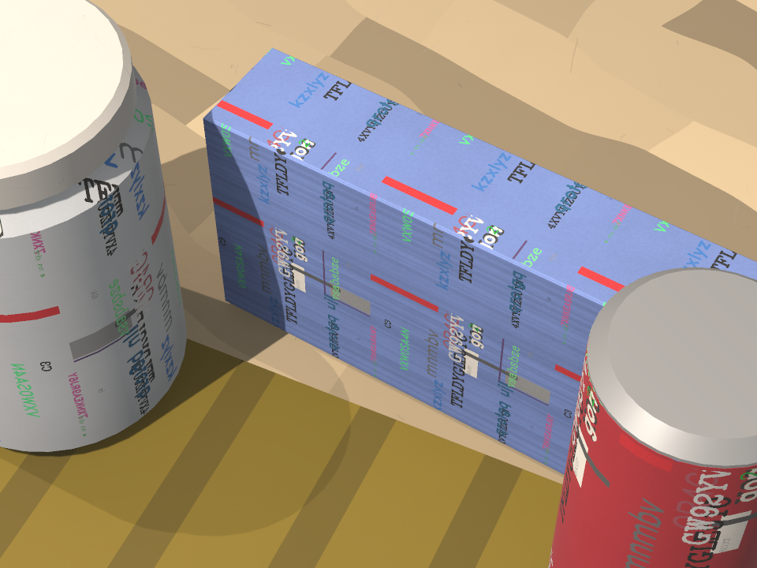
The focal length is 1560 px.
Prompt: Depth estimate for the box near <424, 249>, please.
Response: approximately 43.2 centimetres

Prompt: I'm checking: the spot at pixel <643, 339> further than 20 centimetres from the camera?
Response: yep

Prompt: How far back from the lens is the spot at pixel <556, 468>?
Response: approximately 47.2 centimetres

